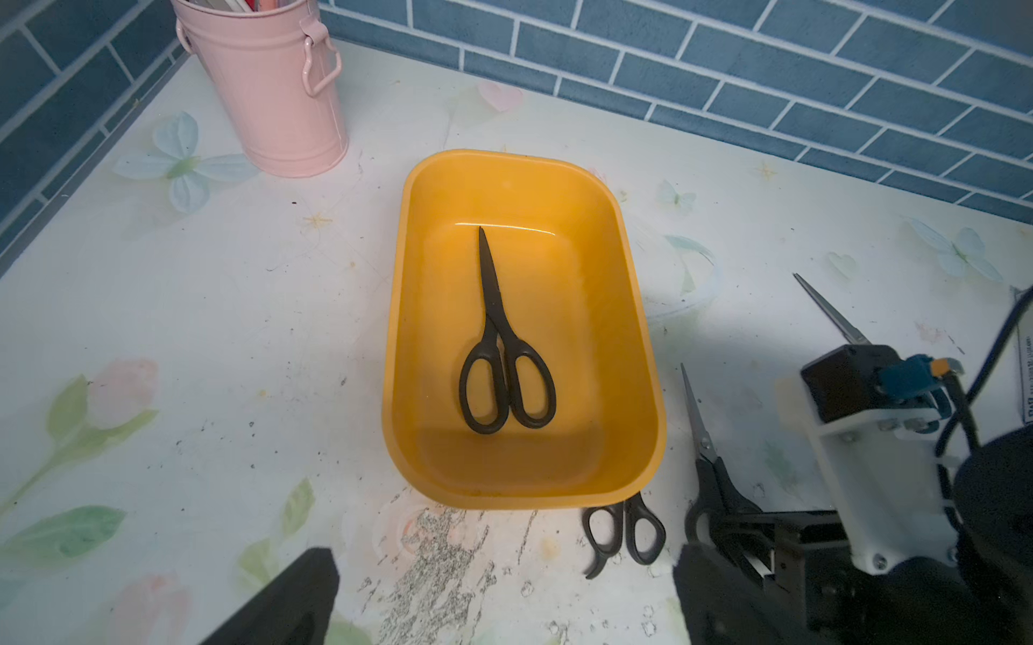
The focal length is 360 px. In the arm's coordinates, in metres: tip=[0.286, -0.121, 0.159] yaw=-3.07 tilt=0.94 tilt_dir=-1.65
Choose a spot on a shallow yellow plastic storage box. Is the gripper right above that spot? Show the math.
Shallow yellow plastic storage box: at (546, 211)
Going straight down, the gripper lands at: (461, 534)
Gap right in the image: about 0.064 m
Gap up in the image: about 0.243 m
Image right, in the arm's axes = (cos(yaw), sin(yaw)) = (cos(-3.07), sin(-3.07)) = (-0.997, -0.072)
Image up, in the arm's axes = (-sin(yaw), cos(yaw)) = (0.072, -0.997)
Move = gap right * image right + gap up * image up = 0.064 * (-0.997, -0.072) + 0.243 * (0.072, -0.997) = (-0.046, -0.247) m
Goal = tip + move = (0.286, -0.121) + (-0.046, -0.247) = (0.240, -0.368) m
Length of the move = sqrt((-0.046)^2 + (-0.247)^2) = 0.251 m
Lined up (within 0.02 m)? 0.251 >= 0.02, so no
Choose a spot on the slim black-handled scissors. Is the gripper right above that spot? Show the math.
Slim black-handled scissors: at (629, 511)
Going straight down, the gripper lands at: (461, 534)
Gap right in the image: about 0.115 m
Gap up in the image: about 0.012 m
Image right, in the arm's axes = (cos(yaw), sin(yaw)) = (cos(-3.07), sin(-3.07)) = (-0.997, -0.072)
Image up, in the arm's axes = (-sin(yaw), cos(yaw)) = (0.072, -0.997)
Move = gap right * image right + gap up * image up = 0.115 * (-0.997, -0.072) + 0.012 * (0.072, -0.997) = (-0.114, -0.020) m
Goal = tip + move = (0.286, -0.121) + (-0.114, -0.020) = (0.172, -0.141) m
Length of the move = sqrt((-0.114)^2 + (-0.020)^2) = 0.116 m
Lined up (within 0.02 m)? 0.116 >= 0.02, so no
